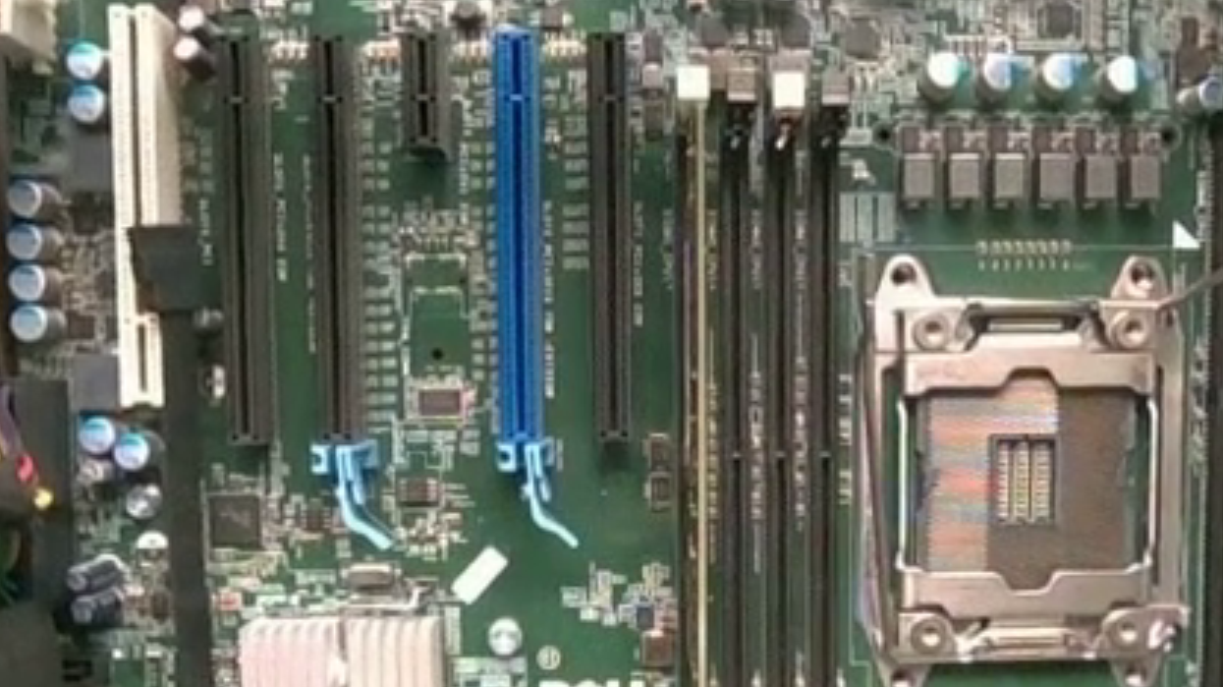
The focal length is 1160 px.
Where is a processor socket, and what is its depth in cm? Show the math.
Position in the image: (1021, 420)
Endpoints: (1024, 299), (1024, 661)
Span in the image = 661 − 299 = 362 px
Real span ≈ 8.4 cm
Depth = focal length × real span ÷ span in the image = 1160 × 8.4 ÷ 362 = 26.9 cm
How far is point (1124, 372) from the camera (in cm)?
26.7
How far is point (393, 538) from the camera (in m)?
0.270
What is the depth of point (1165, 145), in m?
0.270
